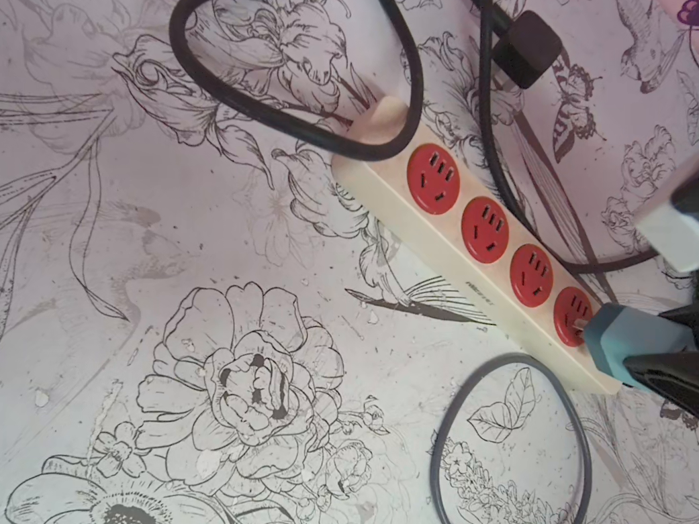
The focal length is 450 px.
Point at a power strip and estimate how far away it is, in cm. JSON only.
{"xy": [423, 195], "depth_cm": 24.9}
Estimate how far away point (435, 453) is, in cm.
28.1
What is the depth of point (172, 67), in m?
0.225
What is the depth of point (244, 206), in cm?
23.7
